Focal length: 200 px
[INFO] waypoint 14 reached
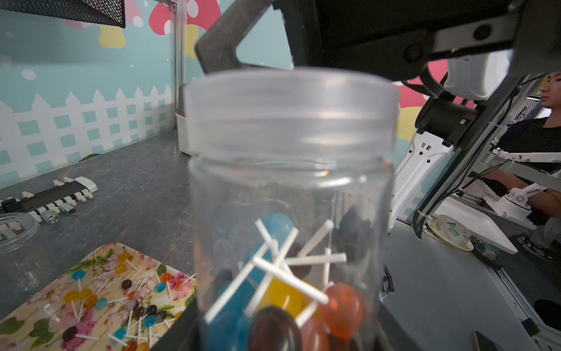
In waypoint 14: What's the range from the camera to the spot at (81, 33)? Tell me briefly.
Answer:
18.9 inches, roughly.
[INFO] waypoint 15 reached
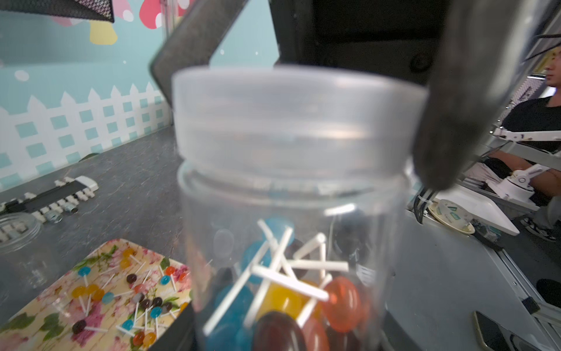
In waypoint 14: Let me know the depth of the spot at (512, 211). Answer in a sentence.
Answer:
The camera is 37.2 inches from the spot at (512, 211).
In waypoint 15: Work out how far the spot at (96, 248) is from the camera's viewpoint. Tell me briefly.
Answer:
Maybe 14.3 inches.
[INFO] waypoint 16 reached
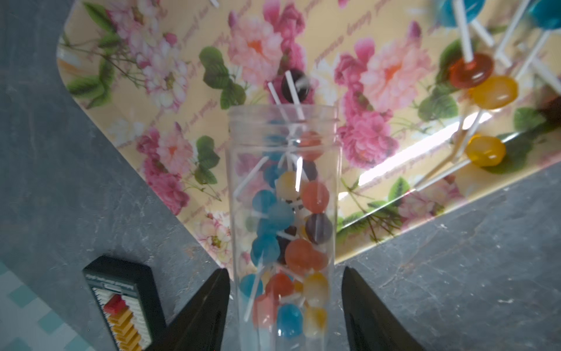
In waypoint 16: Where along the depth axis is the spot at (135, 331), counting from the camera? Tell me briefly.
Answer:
Maybe 8.2 inches.
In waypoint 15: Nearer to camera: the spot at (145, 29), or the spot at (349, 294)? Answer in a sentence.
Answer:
The spot at (349, 294) sits closer.
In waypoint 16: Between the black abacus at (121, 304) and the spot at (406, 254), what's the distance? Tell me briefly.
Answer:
About 10.3 inches, straight-line.
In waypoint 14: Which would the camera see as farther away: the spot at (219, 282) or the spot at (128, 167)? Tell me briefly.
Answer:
The spot at (128, 167), by depth.
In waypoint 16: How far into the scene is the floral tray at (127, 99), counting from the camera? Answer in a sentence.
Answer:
It's 5.3 inches away.
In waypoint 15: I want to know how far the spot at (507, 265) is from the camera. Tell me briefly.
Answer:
23.2 inches or so.
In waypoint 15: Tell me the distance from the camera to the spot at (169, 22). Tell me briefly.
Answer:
Estimated at 26.8 inches.
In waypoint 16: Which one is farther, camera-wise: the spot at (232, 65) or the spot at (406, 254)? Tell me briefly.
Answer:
The spot at (406, 254), by depth.
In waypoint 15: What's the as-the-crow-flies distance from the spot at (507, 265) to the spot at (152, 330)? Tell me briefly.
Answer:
About 36.2 inches, straight-line.
